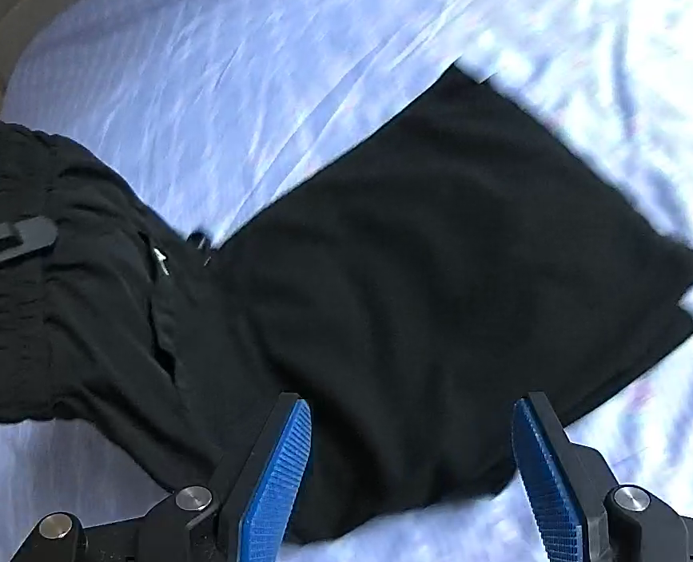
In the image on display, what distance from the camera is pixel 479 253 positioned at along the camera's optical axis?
310mm

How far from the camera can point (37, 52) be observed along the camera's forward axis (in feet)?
3.731

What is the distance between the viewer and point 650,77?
319 mm

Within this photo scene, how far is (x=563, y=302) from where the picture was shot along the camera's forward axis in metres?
0.273

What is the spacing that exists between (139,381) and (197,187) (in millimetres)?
323

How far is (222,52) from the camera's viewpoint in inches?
24.45

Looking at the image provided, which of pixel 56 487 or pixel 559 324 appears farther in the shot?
pixel 56 487

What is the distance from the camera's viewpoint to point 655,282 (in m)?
0.253

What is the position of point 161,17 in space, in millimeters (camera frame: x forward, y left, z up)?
(843, 390, 521)

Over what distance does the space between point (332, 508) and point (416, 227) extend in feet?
0.651

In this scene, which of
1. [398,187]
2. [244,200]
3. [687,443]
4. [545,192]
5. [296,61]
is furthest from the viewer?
[296,61]

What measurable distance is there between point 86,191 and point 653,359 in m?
0.315

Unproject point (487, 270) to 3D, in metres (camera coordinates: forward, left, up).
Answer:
(0.303, -0.089, 0.007)

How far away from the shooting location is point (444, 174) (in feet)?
1.164

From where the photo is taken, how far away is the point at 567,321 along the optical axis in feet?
0.871

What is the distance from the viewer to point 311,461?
305mm

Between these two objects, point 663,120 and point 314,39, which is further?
point 314,39

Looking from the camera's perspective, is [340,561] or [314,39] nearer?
[340,561]

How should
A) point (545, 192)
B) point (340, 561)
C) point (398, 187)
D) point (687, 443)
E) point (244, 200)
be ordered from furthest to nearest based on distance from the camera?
point (244, 200) → point (398, 187) → point (545, 192) → point (340, 561) → point (687, 443)

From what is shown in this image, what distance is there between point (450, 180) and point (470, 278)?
0.274 ft

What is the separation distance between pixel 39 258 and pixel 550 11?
1.544 ft

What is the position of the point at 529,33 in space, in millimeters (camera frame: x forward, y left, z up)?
(398, -166, 234)

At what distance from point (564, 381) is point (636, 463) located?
6.4 cm
